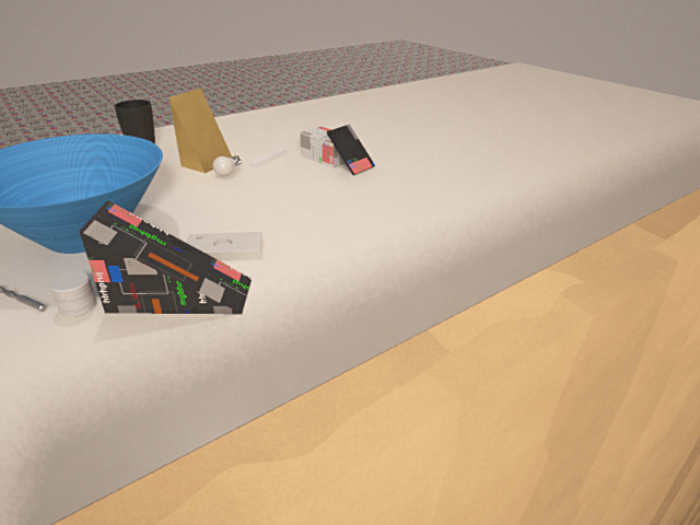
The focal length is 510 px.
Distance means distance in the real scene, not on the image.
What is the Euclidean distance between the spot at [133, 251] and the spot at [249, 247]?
approx. 0.13 metres
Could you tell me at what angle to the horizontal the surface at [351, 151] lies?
approx. 43°
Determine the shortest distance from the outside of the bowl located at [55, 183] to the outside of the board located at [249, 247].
approx. 0.06 metres
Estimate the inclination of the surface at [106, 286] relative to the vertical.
approx. 0°
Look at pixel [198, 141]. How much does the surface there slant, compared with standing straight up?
approx. 26°
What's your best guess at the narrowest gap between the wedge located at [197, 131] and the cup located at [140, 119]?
approx. 0.06 metres
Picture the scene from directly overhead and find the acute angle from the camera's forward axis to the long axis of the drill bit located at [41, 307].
approx. 63°
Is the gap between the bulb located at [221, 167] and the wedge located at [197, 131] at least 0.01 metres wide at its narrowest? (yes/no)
yes
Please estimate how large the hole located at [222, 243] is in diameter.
approx. 0.02 metres
